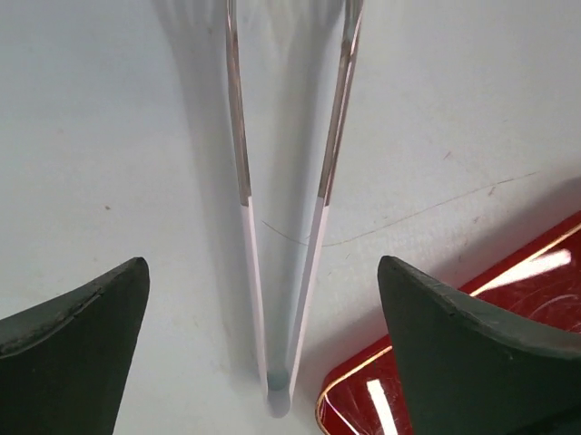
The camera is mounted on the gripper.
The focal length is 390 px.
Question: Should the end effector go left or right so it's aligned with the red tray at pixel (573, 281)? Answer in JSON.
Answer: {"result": "right"}

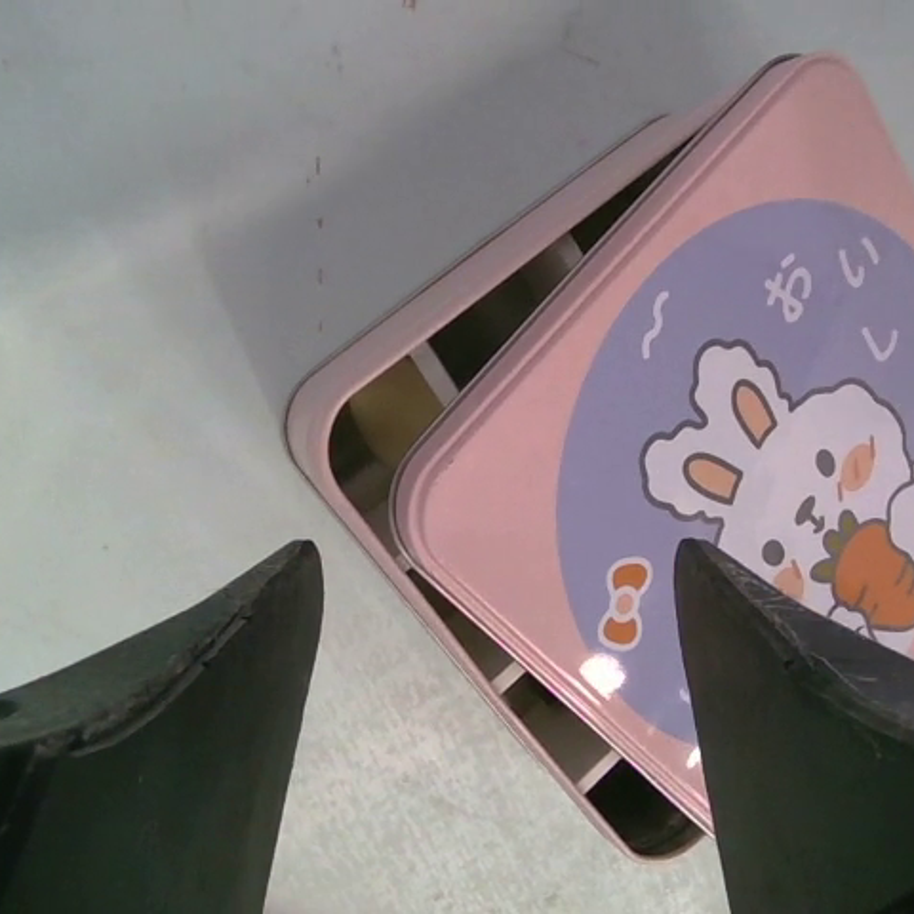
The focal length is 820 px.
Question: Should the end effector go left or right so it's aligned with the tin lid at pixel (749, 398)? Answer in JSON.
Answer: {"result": "right"}

